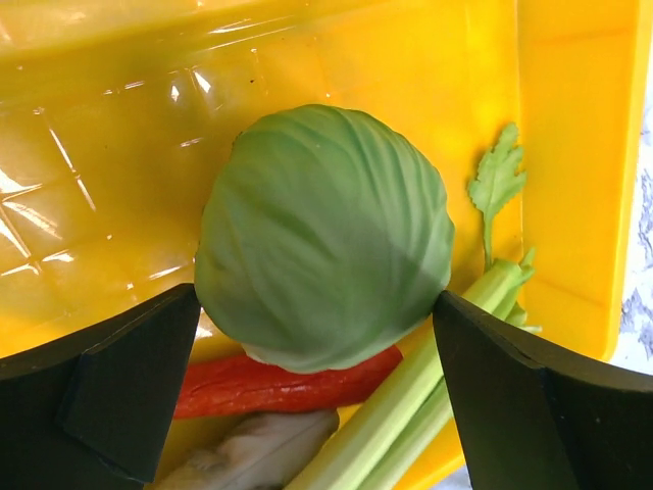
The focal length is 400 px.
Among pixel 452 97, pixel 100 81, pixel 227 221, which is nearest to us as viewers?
pixel 227 221

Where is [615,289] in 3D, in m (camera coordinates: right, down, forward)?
(0.165, 0.023, 0.228)

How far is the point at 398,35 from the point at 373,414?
0.176 meters

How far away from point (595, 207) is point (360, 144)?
6.53 inches

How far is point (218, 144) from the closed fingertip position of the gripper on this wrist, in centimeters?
7.9

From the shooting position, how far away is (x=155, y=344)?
11.3 centimetres

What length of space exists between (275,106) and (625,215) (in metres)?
0.188

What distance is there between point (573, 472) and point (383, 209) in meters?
0.078

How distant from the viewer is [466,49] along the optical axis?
206mm

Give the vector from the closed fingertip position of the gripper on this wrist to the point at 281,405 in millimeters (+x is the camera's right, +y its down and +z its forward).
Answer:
(-18, 59, 49)

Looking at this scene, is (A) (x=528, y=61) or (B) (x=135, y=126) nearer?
(B) (x=135, y=126)

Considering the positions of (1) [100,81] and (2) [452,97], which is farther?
(2) [452,97]

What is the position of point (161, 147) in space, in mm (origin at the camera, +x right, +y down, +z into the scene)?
(-68, -42, 162)

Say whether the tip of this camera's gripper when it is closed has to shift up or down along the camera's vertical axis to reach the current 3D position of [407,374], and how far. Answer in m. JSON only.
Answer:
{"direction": "down", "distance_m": 0.040}

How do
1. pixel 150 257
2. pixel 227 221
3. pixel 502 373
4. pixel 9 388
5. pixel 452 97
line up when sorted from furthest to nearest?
pixel 452 97 → pixel 150 257 → pixel 227 221 → pixel 502 373 → pixel 9 388

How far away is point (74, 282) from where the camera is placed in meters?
0.165

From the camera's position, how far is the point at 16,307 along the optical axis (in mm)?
160

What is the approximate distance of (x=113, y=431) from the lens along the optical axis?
9.3cm

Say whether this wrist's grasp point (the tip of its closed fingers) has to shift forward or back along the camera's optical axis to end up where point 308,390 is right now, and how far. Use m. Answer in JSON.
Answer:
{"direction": "forward", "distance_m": 0.049}

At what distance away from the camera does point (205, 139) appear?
0.168 meters

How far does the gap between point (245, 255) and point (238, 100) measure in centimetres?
8.4

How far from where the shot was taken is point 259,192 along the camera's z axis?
0.116 m

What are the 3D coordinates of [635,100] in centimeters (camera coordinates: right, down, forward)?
(14.1, -6.9, 18.2)

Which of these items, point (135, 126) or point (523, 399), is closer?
point (523, 399)

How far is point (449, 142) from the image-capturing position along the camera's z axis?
22.1cm

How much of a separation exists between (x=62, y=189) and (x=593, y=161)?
24.8 cm

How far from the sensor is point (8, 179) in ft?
0.475
